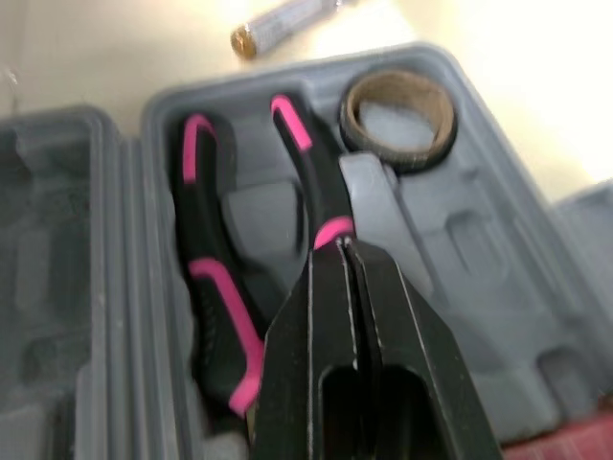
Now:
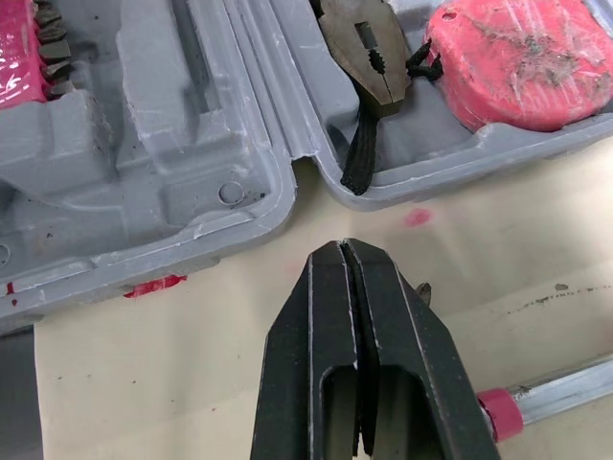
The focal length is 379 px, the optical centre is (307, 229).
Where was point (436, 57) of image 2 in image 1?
out of view
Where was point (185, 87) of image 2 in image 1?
out of view
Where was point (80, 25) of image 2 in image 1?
out of view
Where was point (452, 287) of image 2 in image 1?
out of view
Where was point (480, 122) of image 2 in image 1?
out of view
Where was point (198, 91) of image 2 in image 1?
out of view
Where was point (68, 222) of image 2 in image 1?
out of view
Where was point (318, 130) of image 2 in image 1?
out of view
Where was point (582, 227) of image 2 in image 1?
out of view
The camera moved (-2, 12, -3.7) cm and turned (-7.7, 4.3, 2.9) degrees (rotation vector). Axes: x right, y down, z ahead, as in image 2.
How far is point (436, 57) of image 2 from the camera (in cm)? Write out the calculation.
In image 1: out of view, so can't triangulate
Depth ≈ 12.7 cm
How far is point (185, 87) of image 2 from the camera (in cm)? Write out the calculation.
In image 1: out of view, so can't triangulate
Depth ≈ 11.9 cm
